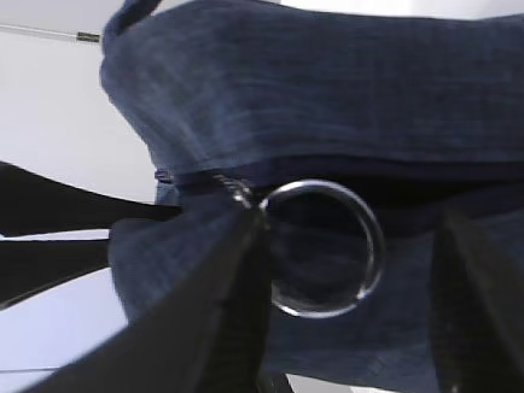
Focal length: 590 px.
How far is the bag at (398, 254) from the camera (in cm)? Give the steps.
Real size ≈ 9.9 cm
Endpoints: (356, 384), (475, 21)
Size in pixels = √((475 − 356)² + (384 − 21)²) = 382 px
Distance from the camera = focal length × real size ÷ size in pixels = 590 × 9.9 ÷ 382 = 15.3 cm
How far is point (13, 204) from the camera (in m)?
0.233
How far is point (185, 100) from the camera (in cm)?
14.5
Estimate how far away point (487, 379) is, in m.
0.076
